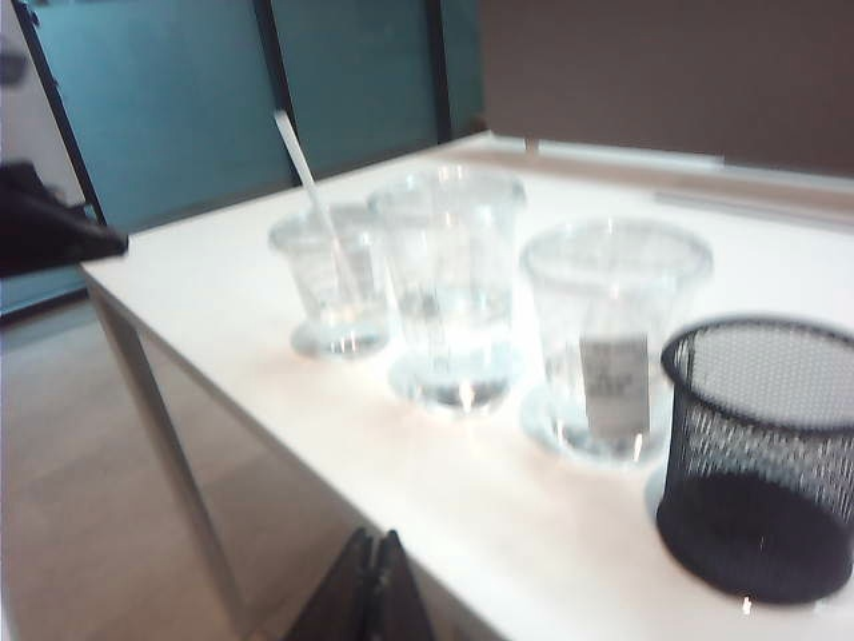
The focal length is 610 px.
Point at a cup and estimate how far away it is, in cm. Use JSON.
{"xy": [446, 217], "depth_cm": 32.8}
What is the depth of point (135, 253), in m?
0.800
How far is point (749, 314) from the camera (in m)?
0.482
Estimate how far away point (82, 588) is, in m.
1.294
